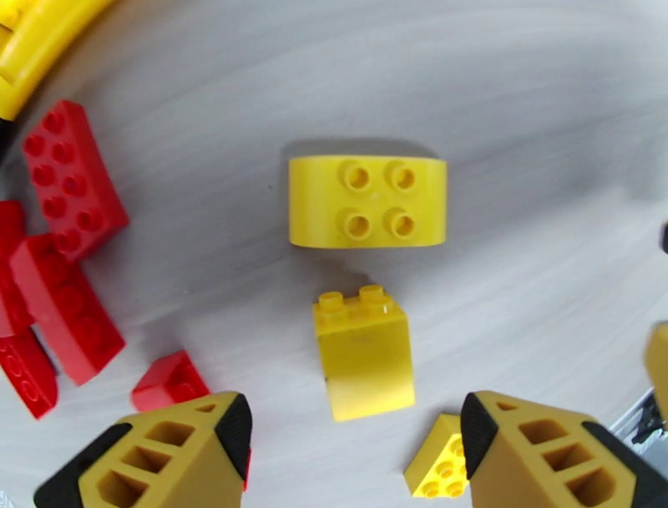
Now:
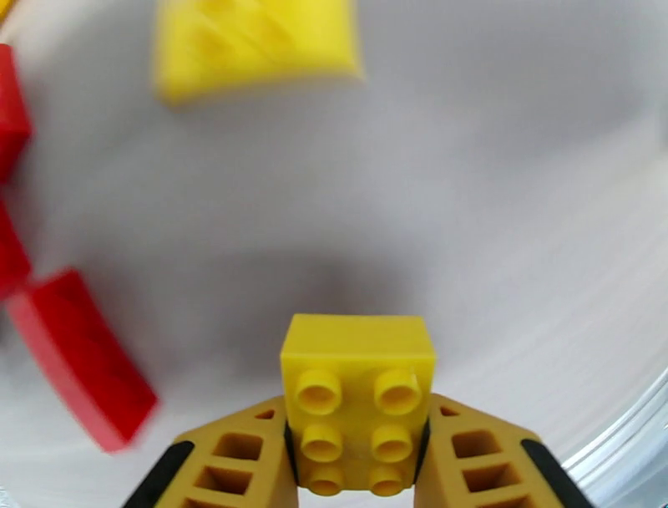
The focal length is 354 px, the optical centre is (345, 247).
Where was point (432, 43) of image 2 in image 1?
[496, 214]
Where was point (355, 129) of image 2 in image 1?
[437, 281]
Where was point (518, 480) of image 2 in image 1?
on the gripper
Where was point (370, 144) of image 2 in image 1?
[444, 291]
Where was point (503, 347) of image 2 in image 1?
hidden
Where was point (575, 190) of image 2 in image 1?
[564, 313]
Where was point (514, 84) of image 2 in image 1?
[541, 244]
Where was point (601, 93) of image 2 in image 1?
[599, 239]
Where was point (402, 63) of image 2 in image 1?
[474, 232]
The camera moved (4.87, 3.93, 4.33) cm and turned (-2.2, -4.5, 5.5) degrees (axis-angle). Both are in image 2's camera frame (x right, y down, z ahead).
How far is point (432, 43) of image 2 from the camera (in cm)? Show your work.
In image 1: (496, 214)
Lens distortion: too large to triangulate
Estimated depth: about 9.7 cm
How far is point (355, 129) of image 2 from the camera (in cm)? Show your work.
In image 1: (437, 281)
Lens distortion: small
With the camera's turn undone = (437, 281) rotated by (2.2, 4.5, -5.5) degrees = (469, 257)
Disparity in y = 257 - 129 = 128 px
Pixels from centre = 257 - 247 = 10 px
Depth = (focal length * move down - pixels from centre * move ahead) / disparity = (354 * 3.93 - 10 * 4.33) / 128 = (1391.22 - 43.3) / 128 = 1347.92 / 128 = 10.5 cm
